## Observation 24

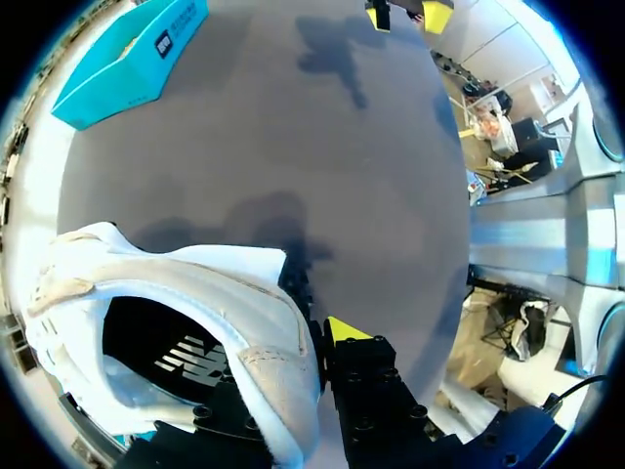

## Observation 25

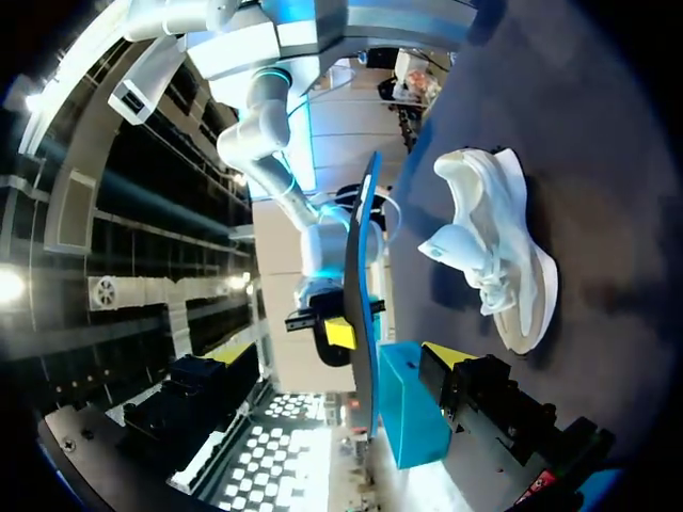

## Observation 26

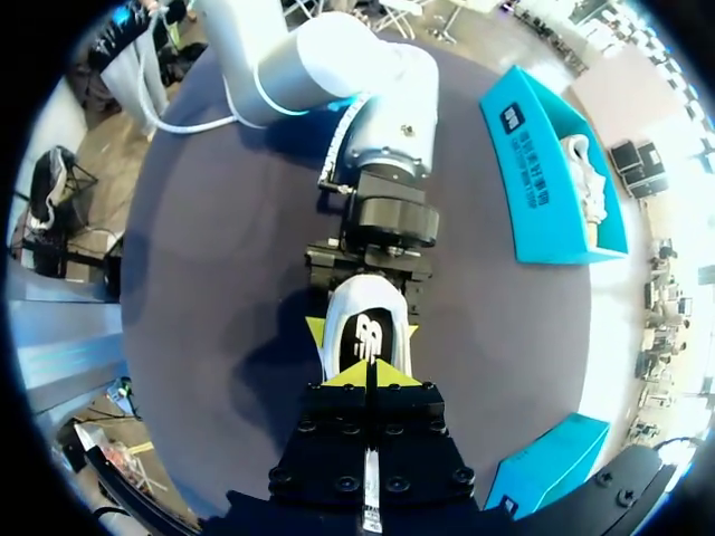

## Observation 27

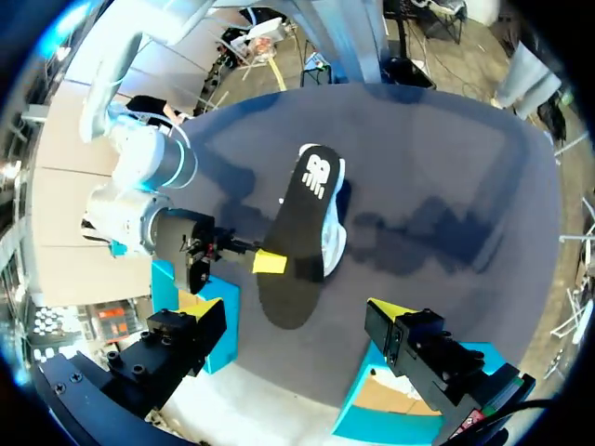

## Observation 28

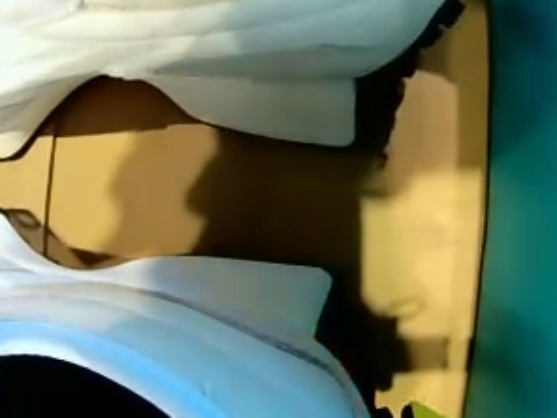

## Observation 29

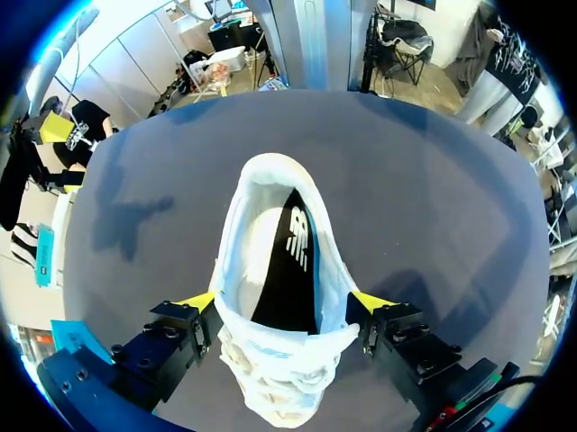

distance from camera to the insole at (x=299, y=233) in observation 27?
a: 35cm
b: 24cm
b
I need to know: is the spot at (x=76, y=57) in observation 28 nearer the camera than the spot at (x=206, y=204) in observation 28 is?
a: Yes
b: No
a
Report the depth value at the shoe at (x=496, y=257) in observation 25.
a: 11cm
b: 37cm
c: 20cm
c
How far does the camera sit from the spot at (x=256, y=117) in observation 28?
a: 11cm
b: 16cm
b
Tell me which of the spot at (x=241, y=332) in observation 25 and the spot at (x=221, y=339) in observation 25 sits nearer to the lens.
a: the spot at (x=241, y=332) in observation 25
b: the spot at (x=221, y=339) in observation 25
b
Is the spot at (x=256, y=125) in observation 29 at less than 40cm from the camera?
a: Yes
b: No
a
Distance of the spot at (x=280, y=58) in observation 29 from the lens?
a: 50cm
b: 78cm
a
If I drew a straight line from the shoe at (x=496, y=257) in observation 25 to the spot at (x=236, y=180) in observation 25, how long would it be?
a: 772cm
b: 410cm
a
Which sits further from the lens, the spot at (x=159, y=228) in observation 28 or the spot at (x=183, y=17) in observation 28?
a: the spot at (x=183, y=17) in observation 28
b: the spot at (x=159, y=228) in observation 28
b
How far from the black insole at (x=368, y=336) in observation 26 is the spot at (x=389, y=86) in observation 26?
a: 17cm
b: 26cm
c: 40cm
b
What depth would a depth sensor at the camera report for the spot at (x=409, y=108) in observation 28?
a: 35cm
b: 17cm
b
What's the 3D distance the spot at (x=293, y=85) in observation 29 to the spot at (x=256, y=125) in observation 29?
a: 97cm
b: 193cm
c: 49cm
c
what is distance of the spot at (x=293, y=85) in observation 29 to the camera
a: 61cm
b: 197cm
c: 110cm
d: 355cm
a
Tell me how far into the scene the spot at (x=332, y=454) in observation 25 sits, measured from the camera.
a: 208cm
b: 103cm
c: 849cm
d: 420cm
d
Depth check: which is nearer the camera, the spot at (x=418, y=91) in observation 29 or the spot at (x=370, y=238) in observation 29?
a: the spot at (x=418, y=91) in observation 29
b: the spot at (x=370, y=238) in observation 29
b
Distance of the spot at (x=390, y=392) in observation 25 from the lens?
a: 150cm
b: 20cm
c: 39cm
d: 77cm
d
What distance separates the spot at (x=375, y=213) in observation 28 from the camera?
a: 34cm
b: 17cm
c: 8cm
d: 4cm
b
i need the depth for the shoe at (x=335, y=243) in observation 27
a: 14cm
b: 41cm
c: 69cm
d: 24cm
b
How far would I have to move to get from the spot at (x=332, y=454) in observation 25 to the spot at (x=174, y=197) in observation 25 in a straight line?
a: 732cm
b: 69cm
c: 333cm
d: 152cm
a
